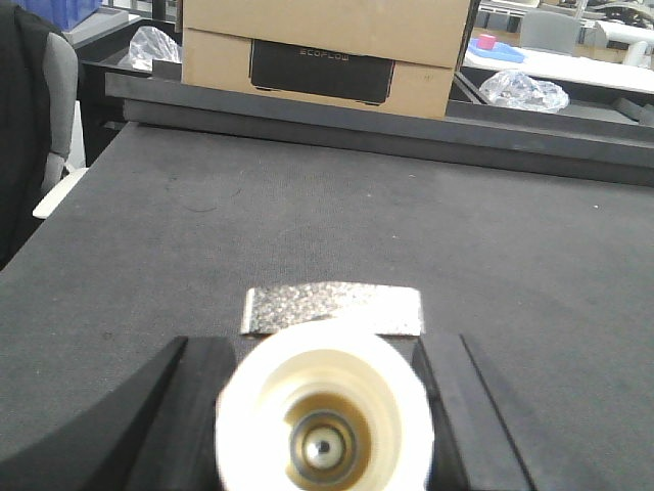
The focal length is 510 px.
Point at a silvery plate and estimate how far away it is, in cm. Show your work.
Pixel: (332, 310)
Endpoints: (244, 307), (421, 309)
Size in pixels = √((421 - 244)² + (309 - 307)²) = 177 px
Actual size ≈ 4.7 cm
Distance from the camera = focal length × actual size / size in pixels = 510 × 4.7 / 177 = 13.5 cm
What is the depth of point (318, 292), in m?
0.135
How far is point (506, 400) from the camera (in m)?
0.090
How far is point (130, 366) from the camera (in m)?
0.445
